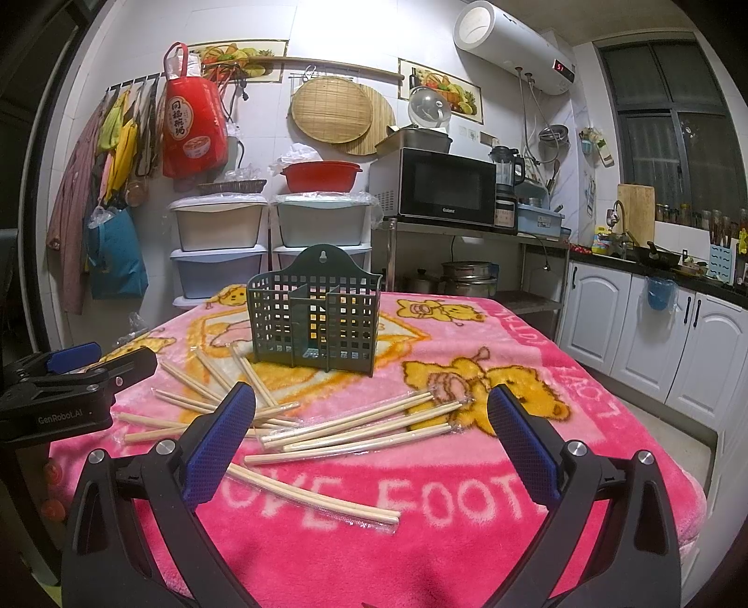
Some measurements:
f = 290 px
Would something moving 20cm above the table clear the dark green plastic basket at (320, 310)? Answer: Yes
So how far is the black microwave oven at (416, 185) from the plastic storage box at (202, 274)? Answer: 80.5cm
